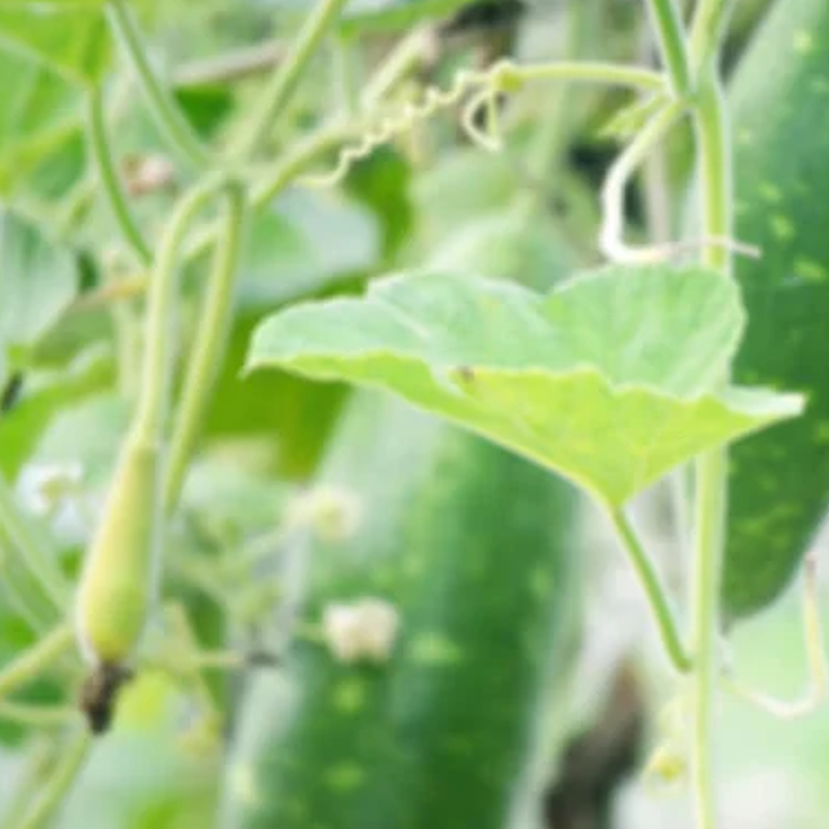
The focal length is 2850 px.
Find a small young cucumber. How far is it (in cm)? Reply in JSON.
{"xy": [120, 561], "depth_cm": 59.5}
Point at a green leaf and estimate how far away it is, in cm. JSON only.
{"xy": [546, 364], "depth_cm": 55.6}
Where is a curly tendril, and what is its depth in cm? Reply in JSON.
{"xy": [428, 107], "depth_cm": 66.0}
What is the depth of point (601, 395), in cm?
55.1
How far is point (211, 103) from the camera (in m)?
0.955
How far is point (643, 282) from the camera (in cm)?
55.9
